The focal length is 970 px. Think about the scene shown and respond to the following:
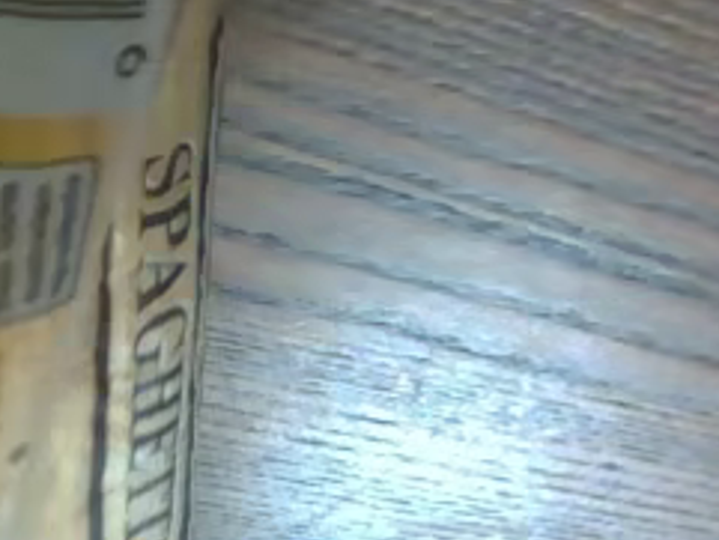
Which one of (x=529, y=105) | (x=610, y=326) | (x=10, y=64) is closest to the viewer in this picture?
(x=10, y=64)

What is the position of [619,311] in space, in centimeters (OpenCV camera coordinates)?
(3.7, 0.6, 15.7)

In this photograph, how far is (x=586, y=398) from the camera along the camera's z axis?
0.164 metres

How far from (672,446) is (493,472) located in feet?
0.099

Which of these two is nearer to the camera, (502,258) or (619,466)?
(502,258)

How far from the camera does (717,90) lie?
14.3 centimetres

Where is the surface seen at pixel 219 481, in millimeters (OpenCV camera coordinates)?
(-22, 34, 154)

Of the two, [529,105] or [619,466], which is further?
[619,466]

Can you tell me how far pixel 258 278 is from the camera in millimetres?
138

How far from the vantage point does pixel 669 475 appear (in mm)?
178

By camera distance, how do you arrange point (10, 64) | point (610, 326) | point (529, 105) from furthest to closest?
1. point (610, 326)
2. point (529, 105)
3. point (10, 64)

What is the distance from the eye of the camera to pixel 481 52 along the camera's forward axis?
5.13 inches

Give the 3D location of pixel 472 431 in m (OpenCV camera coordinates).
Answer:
(0.017, 0.026, 0.162)

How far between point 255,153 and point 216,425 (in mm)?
45

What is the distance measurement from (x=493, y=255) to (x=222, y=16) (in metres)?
0.055

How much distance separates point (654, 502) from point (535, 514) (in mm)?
21

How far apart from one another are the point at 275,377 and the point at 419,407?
0.024 metres

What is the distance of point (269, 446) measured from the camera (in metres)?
0.153

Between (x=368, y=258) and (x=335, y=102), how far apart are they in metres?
0.024

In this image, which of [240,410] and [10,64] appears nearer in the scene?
[10,64]

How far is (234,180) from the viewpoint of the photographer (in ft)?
0.424

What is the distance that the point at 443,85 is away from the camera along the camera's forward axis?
0.131 metres

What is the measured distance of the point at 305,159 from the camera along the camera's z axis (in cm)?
13.1
